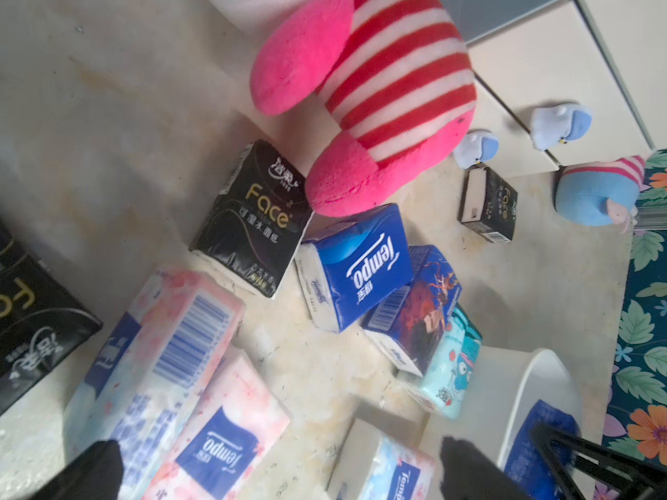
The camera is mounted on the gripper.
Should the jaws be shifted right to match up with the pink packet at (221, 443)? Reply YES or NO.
NO
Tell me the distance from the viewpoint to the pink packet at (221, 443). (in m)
0.154 meters
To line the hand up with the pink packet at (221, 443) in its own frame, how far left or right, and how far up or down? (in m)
0.030 meters left and 0.049 meters down
